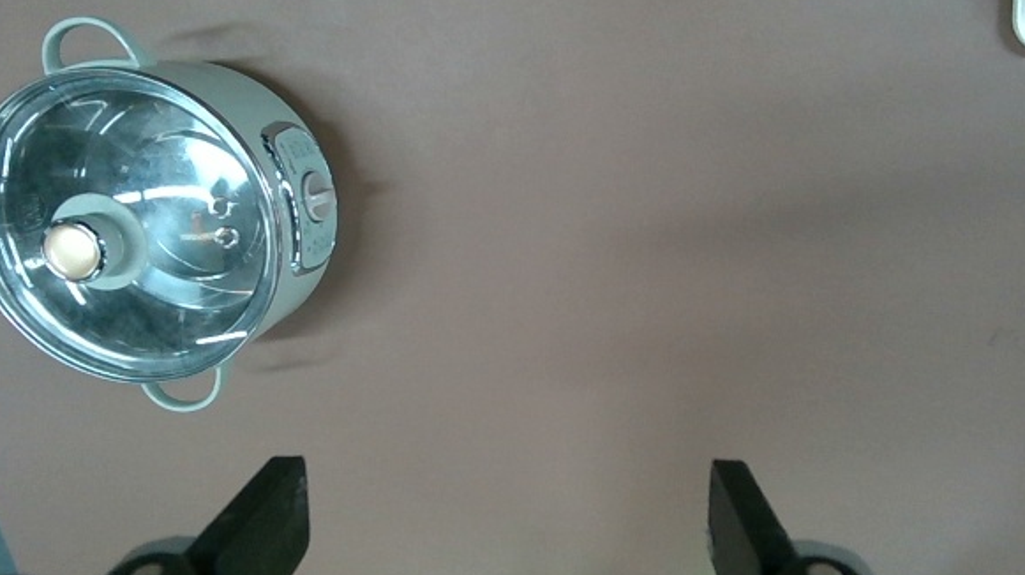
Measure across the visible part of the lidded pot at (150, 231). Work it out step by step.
Physical size ~ 27.0 cm
Edge pixels: (49, 352), (241, 73)
Size in pixels = sqrt((241 - 49)**2 + (352 - 73)**2) = 339 px
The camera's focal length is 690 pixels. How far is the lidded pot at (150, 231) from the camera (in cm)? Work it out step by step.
Depth = focal length * physical size / size in pixels = 690 * 27.0 / 339 = 55.0 cm
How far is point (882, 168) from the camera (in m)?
0.603
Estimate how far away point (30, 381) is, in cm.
68.9
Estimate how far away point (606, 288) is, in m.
0.640
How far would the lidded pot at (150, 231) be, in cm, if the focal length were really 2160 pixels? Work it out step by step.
Depth = focal length * physical size / size in pixels = 2160 * 27.0 / 339 = 172.0 cm
